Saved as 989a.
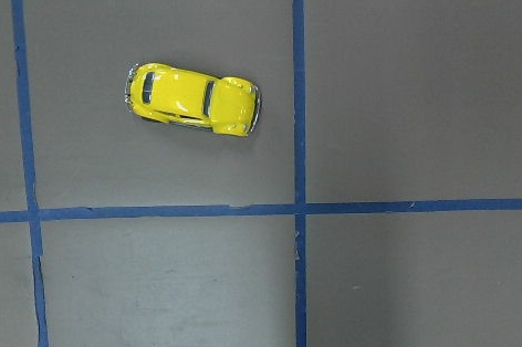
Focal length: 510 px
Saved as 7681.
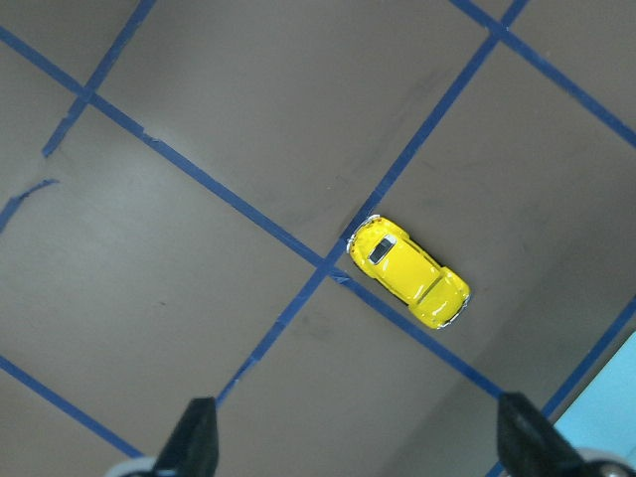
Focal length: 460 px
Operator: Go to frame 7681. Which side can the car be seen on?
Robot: right
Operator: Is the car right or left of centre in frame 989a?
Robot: left
